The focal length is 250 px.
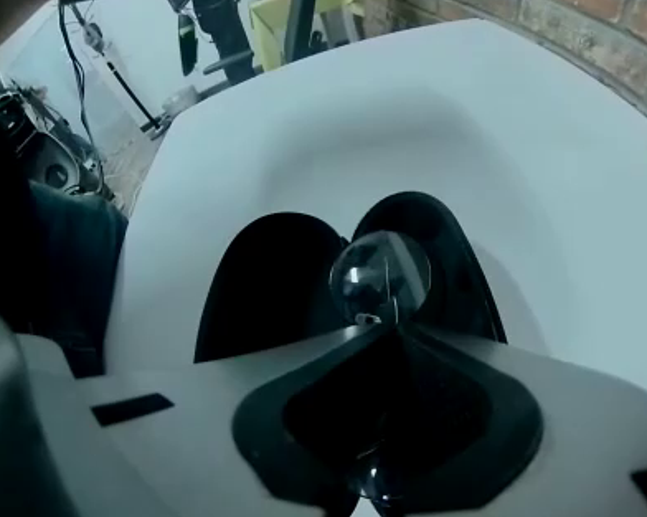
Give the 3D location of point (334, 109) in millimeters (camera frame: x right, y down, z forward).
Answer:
(5, -163, 248)

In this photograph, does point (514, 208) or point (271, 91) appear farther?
point (271, 91)

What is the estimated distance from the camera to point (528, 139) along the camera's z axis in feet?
0.483

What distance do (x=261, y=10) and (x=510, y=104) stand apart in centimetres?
153.8

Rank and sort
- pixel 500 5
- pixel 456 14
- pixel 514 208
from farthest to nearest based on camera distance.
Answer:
pixel 456 14 > pixel 500 5 > pixel 514 208

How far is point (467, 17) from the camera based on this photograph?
0.299 m

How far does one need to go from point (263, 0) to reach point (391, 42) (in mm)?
1355

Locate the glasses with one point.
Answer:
(378, 271)

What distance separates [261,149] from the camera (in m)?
0.258

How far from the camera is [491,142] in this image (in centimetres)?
16.1

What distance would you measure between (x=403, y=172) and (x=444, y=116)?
0.270 ft

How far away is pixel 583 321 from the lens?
0.096 metres

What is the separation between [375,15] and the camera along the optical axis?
0.849 metres

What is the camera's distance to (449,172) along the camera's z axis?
0.546 feet

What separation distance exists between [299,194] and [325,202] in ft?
0.091

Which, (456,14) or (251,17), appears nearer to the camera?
(456,14)

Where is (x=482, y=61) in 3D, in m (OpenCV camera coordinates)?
(0.189, -0.245, 0.206)

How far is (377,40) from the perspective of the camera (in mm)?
305
